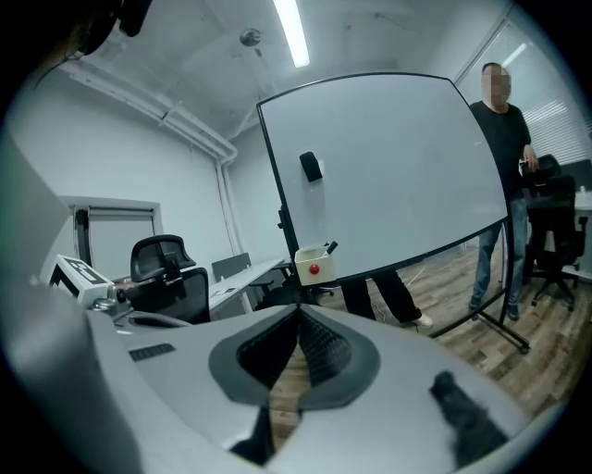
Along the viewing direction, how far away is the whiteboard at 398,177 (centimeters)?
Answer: 43.5
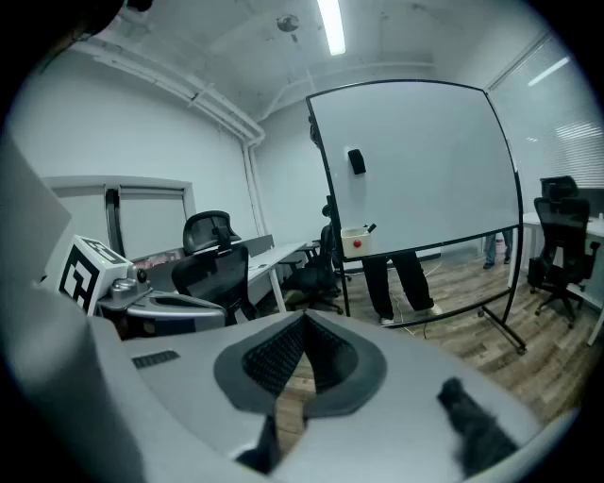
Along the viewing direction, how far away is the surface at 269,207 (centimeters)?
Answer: 257.1
